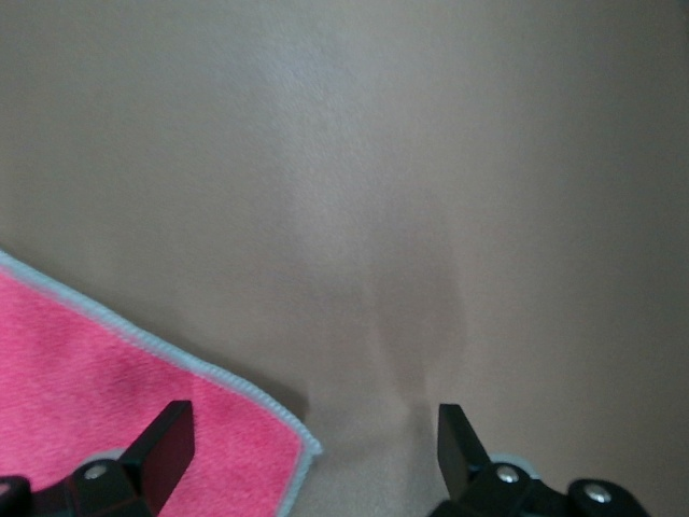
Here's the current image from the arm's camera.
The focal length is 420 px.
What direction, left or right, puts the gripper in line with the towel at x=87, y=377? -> It's left for the towel at x=87, y=377.
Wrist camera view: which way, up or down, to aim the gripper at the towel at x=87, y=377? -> Should be up.
